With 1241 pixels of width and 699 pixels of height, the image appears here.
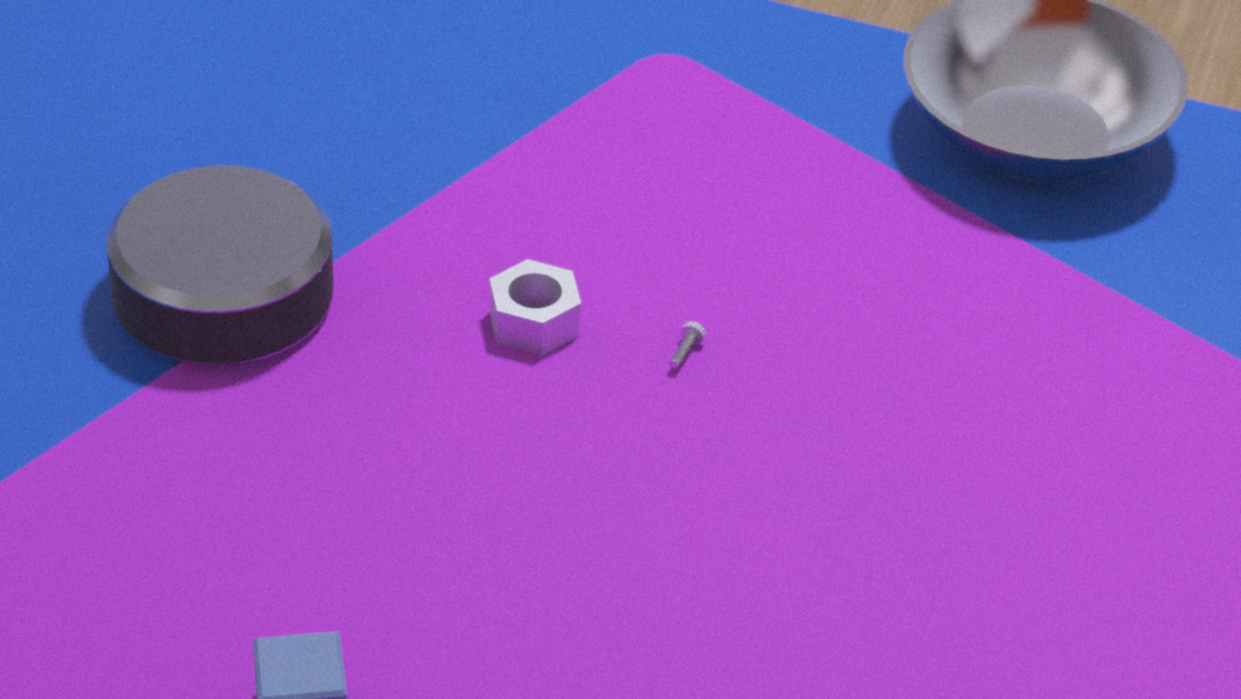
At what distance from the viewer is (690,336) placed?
117.2 centimetres

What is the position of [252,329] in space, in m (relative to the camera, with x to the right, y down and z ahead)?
(-0.137, -0.007, 1.145)

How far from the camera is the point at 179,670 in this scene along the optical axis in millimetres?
1045

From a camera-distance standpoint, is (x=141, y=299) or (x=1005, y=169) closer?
(x=141, y=299)

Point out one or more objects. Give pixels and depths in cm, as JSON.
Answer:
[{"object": "bowl", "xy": [1044, 84], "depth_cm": 130.3}, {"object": "nut", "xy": [538, 293], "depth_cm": 118.7}]

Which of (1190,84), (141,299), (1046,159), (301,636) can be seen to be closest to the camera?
(301,636)

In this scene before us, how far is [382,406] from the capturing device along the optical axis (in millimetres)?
1146

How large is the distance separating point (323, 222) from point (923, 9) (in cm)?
151.3

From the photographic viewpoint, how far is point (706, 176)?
1.255m

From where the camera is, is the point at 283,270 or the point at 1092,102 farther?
the point at 1092,102

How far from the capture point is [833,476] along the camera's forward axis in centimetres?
112.8

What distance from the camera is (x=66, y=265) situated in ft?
3.933

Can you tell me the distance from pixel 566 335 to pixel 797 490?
0.115m

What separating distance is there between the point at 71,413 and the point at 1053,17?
0.452 meters

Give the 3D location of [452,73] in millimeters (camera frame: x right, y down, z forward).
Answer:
(-71, -117, 1301)

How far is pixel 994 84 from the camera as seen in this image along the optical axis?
1.301 metres

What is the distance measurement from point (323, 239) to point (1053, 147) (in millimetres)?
314

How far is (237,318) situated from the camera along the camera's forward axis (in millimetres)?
1139
